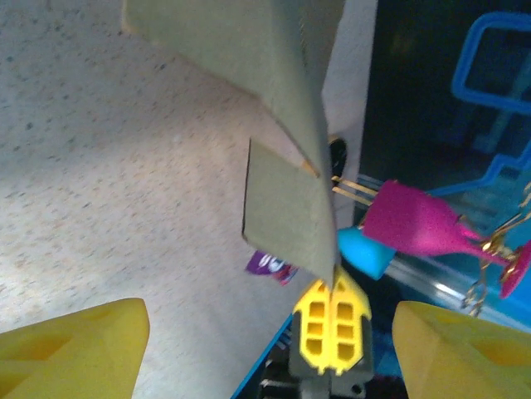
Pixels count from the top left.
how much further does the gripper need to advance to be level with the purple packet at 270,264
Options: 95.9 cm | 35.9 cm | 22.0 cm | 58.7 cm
35.9 cm
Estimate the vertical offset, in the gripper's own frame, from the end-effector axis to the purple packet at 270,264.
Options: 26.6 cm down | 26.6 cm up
26.6 cm down
